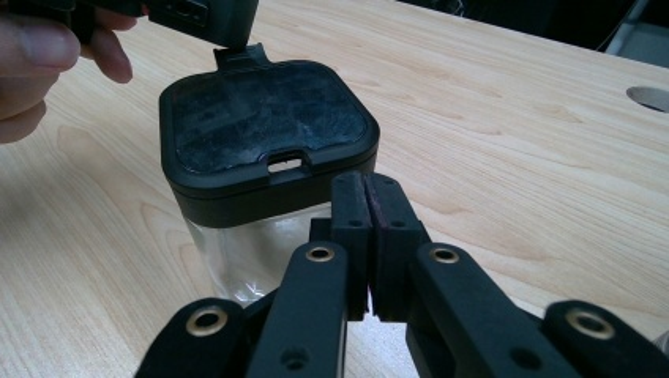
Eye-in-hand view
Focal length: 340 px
1. Please tell me the depth of the spot at pixel <444, 65> as seen from the camera.
A: 77 millimeters
B: 165 millimeters
C: 354 millimeters
C: 354 millimeters
2. How far from the camera would you say the spot at pixel <62, 216> is?
A: 945 millimeters
B: 201 millimeters
C: 337 millimeters
D: 565 millimeters
B: 201 millimeters
3. What depth does the camera see the spot at pixel <111, 147> at?
A: 66 millimeters
B: 129 millimeters
C: 249 millimeters
C: 249 millimeters
